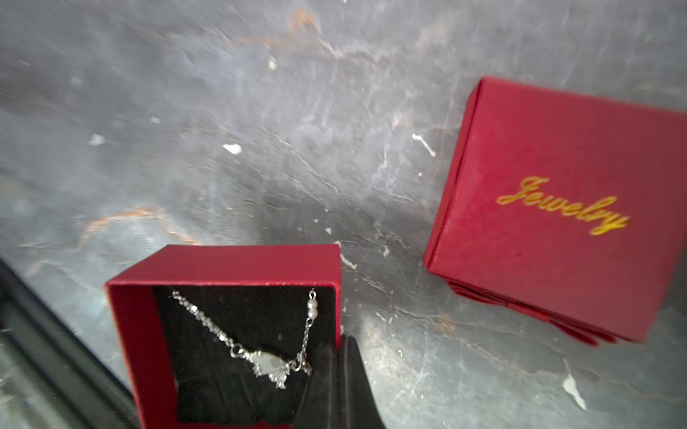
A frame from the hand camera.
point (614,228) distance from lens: 9 cm
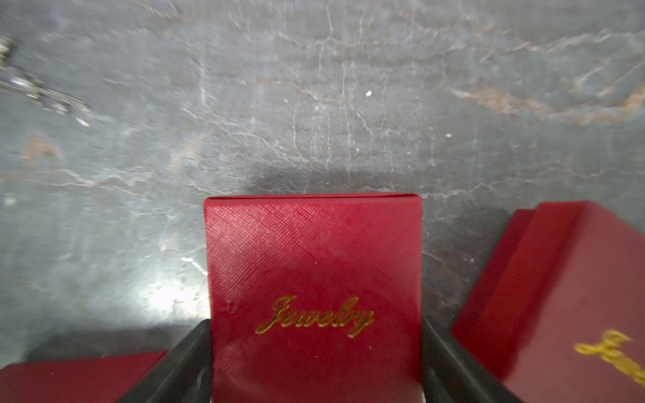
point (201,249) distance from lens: 12 cm
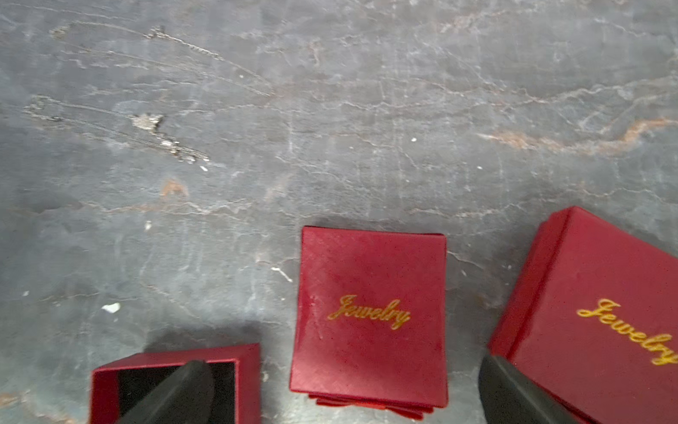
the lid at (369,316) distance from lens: 16 cm
